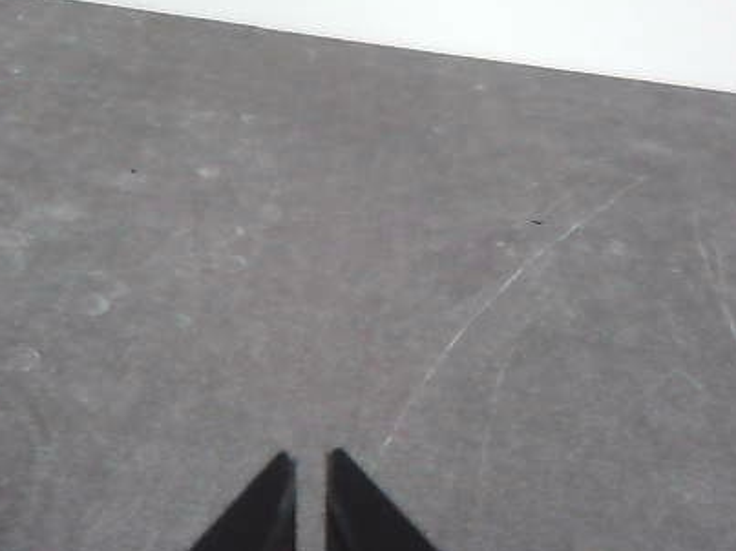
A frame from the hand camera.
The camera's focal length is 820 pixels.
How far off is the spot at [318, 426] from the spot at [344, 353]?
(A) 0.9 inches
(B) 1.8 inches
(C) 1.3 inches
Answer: B
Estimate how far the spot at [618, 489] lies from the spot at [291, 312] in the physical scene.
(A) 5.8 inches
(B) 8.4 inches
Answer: A
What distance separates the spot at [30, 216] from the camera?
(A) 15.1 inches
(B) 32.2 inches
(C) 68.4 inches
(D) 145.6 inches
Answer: A
